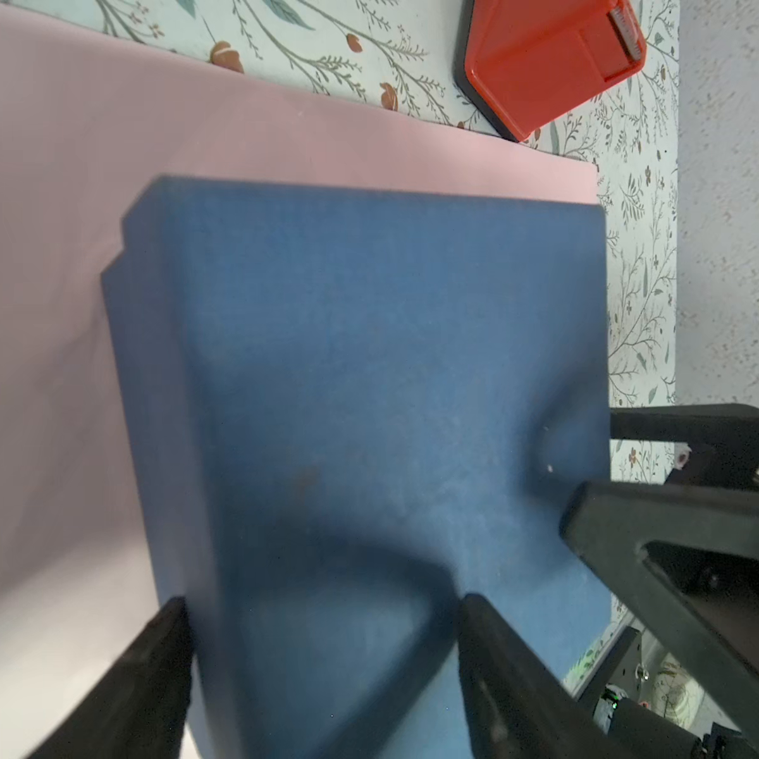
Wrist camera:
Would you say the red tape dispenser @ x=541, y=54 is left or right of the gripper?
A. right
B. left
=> A
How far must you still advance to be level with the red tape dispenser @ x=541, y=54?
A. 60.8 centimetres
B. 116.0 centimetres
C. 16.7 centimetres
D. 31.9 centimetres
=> C
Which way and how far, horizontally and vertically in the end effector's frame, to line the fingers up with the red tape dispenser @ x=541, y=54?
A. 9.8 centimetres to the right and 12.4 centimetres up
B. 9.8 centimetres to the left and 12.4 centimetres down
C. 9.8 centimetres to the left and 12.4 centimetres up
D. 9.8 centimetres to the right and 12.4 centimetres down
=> A
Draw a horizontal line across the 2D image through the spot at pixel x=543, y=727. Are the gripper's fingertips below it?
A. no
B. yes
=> A
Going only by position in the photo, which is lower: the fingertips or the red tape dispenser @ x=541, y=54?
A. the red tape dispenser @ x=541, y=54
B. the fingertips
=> B
